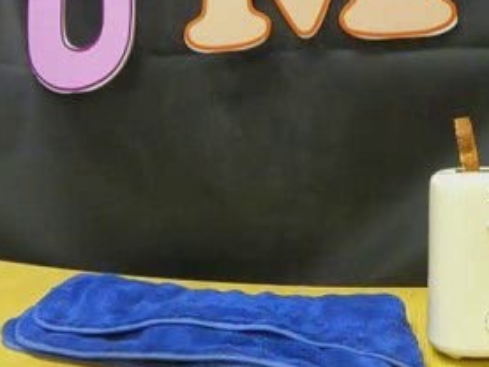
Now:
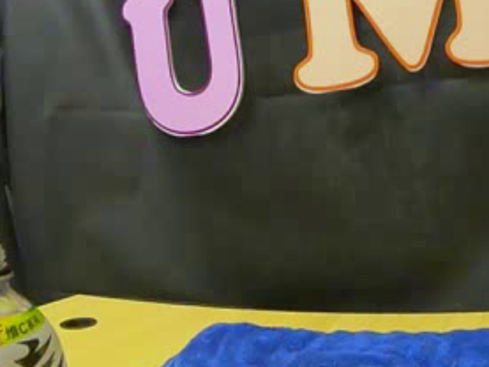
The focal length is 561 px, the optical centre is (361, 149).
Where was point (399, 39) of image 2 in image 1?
[294, 5]
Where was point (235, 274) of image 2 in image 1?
[104, 239]
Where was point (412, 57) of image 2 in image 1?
[305, 24]
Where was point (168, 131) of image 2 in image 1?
[51, 87]
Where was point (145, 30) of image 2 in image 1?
out of view
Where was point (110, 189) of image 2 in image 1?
out of view
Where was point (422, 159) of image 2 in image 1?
[303, 128]
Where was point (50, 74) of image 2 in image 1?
out of view
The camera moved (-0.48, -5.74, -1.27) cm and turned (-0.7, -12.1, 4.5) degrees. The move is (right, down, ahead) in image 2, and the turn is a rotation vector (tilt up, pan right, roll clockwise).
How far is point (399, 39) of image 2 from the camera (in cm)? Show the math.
In image 1: (294, 5)
Lens distortion: too large to triangulate
Depth ~ 77.1 cm
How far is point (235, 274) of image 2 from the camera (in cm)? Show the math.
In image 1: (104, 239)
Lens distortion: too large to triangulate
Depth ~ 86.7 cm
